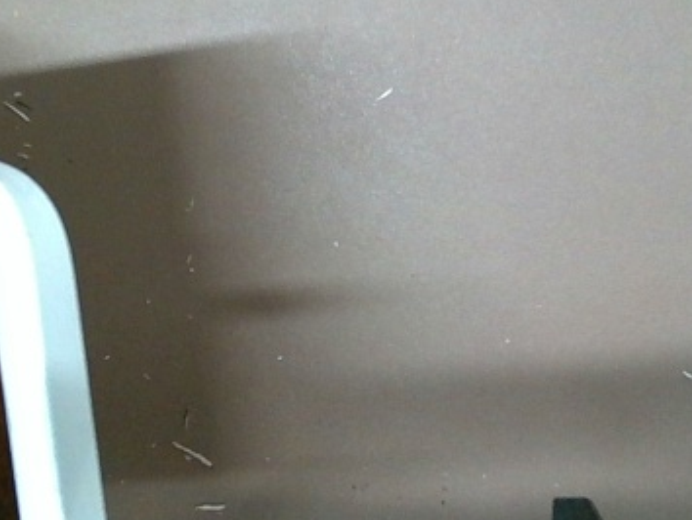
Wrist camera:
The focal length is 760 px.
In this image, the depth of the handle seen at 43,358 is roughly 11.2 centimeters.
In the real scene, the handle seen at 43,358 and the spot at pixel 243,71 are separated by 18.3 centimeters, point to point.
Checking the spot at pixel 434,448 against the spot at pixel 67,491, the one with less depth is the spot at pixel 67,491.
The actual distance between the spot at pixel 264,171 and the spot at pixel 659,90 is close to 14.0 centimeters.
The direct distance between the spot at pixel 65,325 and the spot at pixel 67,491 works out to 2.5 centimeters.
Along the camera's viewing axis, the spot at pixel 243,71 is 27.5 centimeters out.
